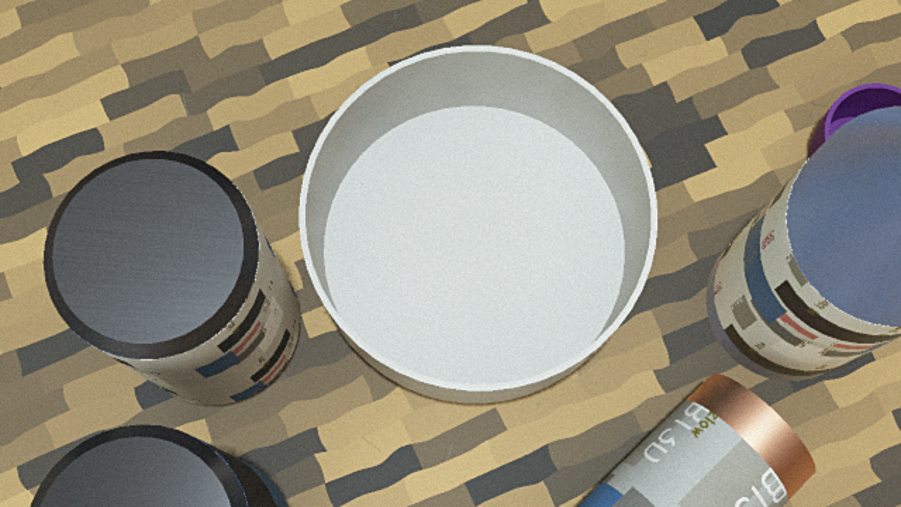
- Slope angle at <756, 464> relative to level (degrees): 13
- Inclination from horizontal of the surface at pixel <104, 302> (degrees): 0
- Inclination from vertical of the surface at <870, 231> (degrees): 26
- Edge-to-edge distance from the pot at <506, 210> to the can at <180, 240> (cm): 0.9
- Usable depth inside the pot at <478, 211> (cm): 5.2
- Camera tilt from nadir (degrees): 14
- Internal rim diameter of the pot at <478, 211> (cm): 12.6
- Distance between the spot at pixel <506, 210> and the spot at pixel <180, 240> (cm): 16.6
